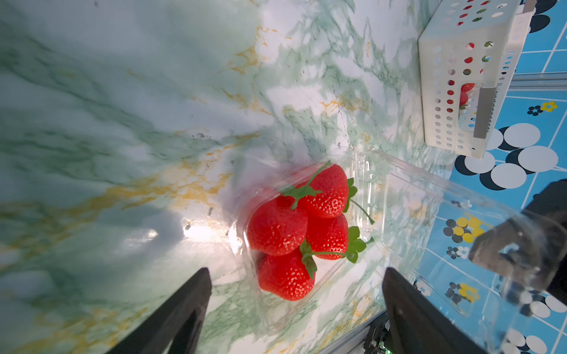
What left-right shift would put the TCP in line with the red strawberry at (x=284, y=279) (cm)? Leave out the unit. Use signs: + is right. -0.6
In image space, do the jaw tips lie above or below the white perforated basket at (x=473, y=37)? below
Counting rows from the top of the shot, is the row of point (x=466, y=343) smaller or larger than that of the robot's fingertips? larger
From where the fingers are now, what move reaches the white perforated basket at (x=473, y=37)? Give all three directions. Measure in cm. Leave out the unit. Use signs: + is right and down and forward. 18.8, -10.7, 17.8
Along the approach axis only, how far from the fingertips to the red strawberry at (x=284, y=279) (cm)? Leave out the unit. 2.4
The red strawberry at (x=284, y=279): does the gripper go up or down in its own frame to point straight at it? down
